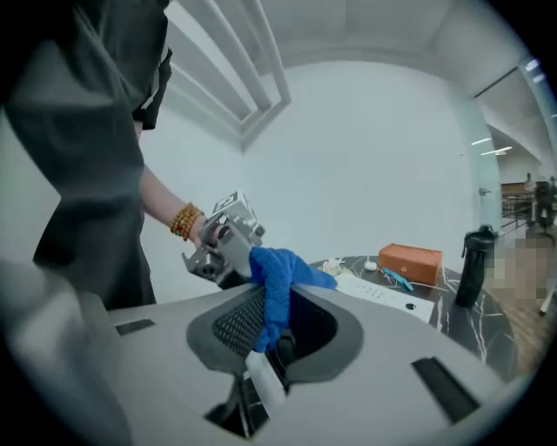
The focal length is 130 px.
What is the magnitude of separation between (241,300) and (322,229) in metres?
0.80

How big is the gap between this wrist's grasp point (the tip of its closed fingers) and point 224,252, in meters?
0.07

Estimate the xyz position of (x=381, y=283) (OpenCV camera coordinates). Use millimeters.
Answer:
(364, 227, 373)

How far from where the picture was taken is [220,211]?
0.622 ft

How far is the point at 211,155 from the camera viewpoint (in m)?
0.81

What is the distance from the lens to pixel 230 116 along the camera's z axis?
971mm

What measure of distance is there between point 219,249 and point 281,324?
0.340 ft

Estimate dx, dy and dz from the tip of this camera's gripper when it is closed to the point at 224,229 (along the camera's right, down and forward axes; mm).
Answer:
(-67, -40, 61)

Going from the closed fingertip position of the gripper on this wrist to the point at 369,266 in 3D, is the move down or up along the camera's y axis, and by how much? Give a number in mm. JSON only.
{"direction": "down", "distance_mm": 147}

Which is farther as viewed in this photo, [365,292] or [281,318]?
[365,292]

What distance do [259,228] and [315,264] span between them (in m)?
0.51

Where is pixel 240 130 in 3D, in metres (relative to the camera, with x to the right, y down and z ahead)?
(-0.371, -0.858, 1.089)

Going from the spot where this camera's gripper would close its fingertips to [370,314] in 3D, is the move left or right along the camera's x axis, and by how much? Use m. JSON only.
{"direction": "right", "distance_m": 0.054}

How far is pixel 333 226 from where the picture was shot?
79.3cm

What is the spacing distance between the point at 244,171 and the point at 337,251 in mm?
953

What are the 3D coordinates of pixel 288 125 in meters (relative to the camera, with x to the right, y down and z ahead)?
(0.074, -0.781, 0.945)

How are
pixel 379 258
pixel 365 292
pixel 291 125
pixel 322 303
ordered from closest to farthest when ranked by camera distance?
pixel 322 303, pixel 365 292, pixel 379 258, pixel 291 125

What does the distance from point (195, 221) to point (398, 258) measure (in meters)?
0.66

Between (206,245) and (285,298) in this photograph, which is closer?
(285,298)

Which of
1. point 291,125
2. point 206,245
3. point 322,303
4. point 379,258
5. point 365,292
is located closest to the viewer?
point 322,303

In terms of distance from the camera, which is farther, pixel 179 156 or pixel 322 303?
pixel 179 156

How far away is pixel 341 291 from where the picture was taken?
0.28 metres

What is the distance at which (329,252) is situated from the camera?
79.9 centimetres

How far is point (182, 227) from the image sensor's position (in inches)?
9.37

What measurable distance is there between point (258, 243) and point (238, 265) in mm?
109

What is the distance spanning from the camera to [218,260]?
183 mm

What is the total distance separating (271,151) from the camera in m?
1.00
